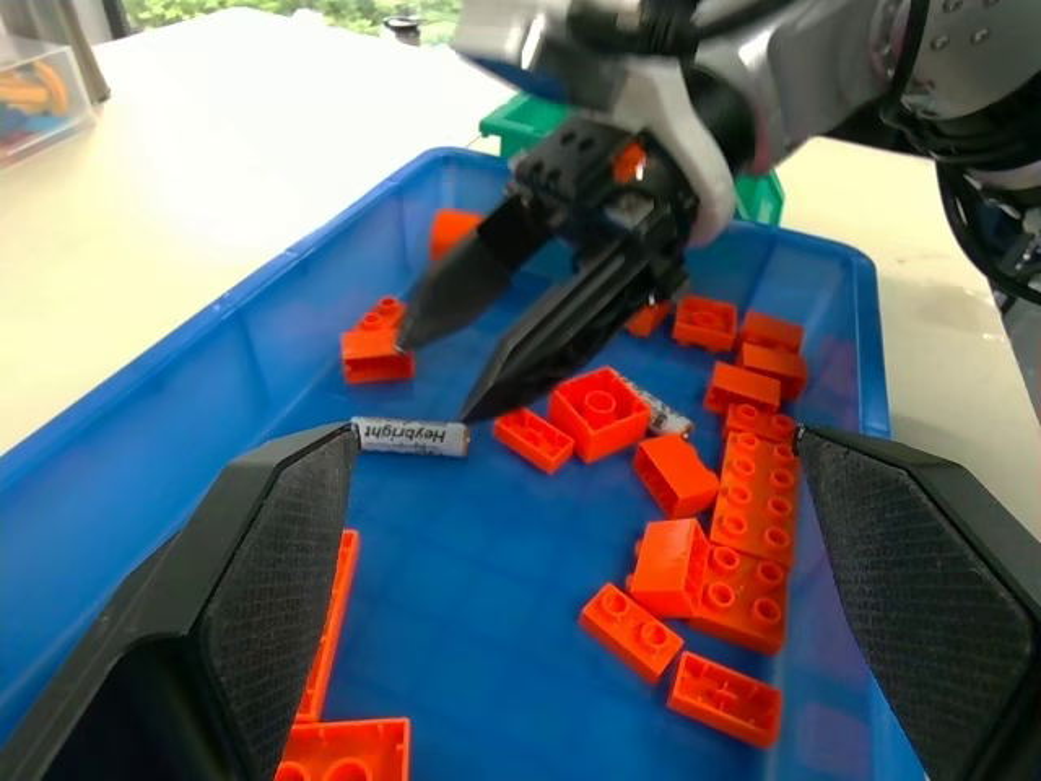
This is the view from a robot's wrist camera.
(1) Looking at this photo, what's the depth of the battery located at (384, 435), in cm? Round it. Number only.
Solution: 25
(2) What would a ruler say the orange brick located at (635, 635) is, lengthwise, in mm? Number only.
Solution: 29
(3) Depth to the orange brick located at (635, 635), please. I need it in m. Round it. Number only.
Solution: 0.20
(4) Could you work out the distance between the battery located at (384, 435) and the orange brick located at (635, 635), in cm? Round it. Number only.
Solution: 12
